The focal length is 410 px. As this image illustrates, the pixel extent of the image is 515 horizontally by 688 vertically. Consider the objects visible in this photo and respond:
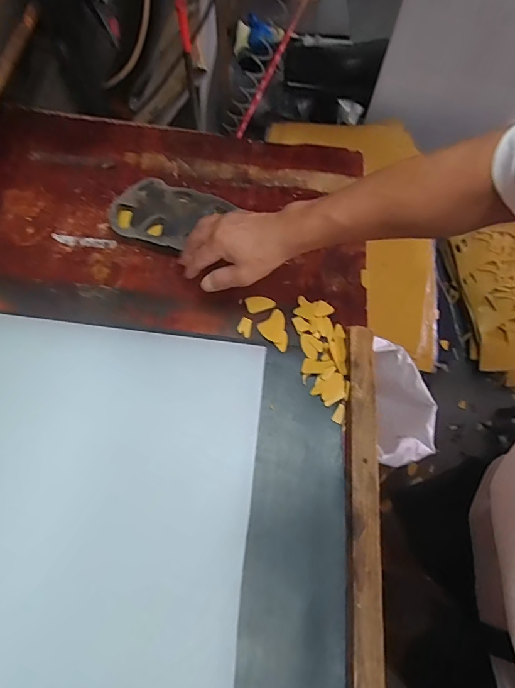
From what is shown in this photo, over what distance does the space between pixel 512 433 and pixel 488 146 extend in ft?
3.791

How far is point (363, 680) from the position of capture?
398mm

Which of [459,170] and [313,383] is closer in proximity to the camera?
[459,170]

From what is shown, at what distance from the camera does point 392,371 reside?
1.028 metres

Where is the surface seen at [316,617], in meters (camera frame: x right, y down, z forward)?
(0.063, 0.295, 0.438)

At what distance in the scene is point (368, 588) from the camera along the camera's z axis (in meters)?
0.426

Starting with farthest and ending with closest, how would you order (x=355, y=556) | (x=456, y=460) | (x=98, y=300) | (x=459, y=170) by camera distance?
(x=456, y=460), (x=98, y=300), (x=355, y=556), (x=459, y=170)

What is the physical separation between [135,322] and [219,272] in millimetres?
138

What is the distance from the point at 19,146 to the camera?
0.654 m

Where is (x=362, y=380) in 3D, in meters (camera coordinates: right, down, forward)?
(0.134, 0.047, 0.519)

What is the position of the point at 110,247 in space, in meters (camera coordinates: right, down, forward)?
(-0.216, -0.142, 0.598)

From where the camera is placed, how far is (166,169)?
26.14 inches

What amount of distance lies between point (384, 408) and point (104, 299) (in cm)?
73.4

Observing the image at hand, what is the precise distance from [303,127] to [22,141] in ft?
3.897

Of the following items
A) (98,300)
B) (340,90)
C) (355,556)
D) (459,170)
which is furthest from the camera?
(340,90)

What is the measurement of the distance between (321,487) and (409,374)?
615 mm

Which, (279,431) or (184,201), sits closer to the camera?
(279,431)

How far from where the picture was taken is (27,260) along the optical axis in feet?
1.892

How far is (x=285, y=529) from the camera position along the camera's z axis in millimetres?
475

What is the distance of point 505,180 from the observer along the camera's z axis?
0.325 m

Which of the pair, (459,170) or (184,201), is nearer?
(459,170)

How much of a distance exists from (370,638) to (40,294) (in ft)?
1.863

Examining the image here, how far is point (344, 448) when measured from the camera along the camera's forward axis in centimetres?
50.1
